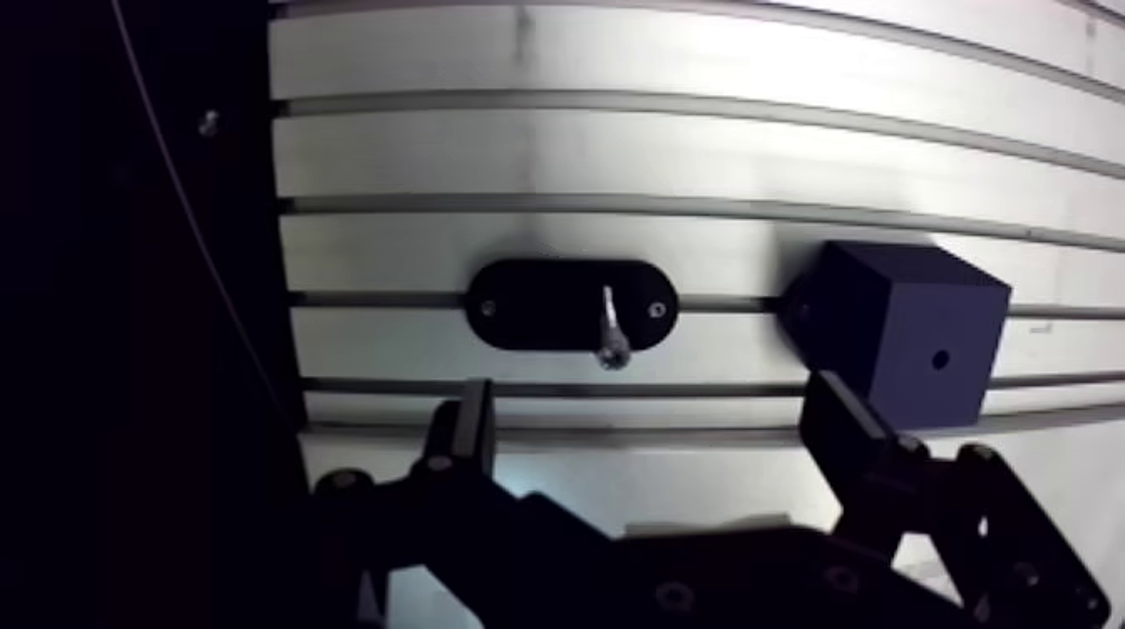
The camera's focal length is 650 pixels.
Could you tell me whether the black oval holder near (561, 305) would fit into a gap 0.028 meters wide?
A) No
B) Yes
A
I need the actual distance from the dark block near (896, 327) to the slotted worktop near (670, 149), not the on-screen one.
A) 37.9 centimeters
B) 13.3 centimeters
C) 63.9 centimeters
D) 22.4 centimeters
B
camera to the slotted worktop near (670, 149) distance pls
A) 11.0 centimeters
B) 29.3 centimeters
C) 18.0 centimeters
B
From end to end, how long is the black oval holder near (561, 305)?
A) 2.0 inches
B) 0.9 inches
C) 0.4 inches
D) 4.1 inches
D
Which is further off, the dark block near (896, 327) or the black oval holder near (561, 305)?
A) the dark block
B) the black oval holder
B
